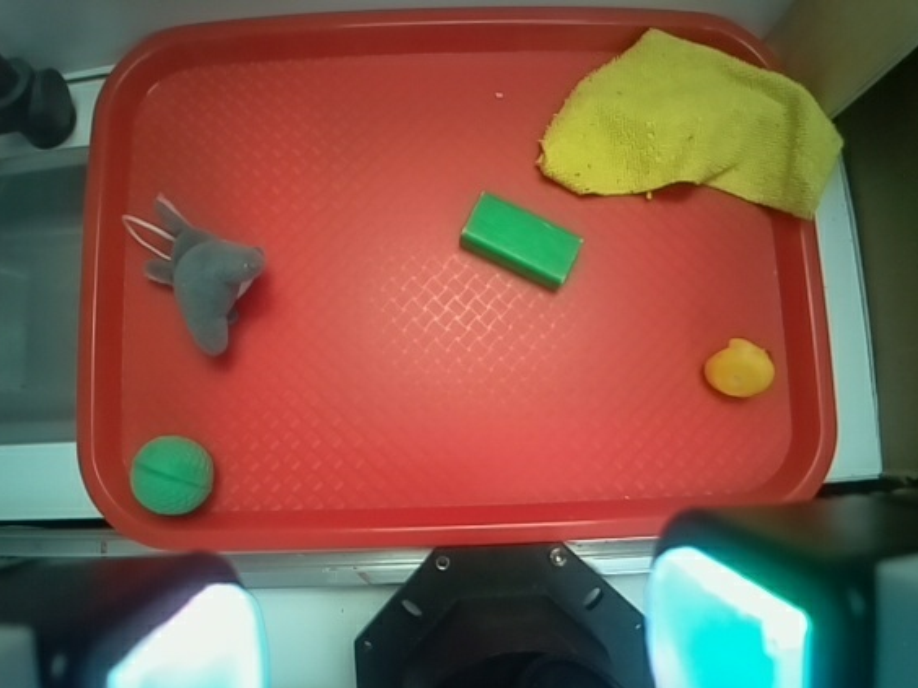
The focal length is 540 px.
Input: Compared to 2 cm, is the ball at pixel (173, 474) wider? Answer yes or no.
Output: yes
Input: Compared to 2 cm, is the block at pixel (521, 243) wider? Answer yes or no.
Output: yes
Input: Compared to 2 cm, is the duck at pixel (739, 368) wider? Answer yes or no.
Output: yes
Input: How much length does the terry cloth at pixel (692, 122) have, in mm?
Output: That's around 158 mm.
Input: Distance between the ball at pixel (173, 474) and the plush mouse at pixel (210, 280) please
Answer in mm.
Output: roughly 101 mm
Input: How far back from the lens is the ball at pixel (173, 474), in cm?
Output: It's 27.2 cm away.
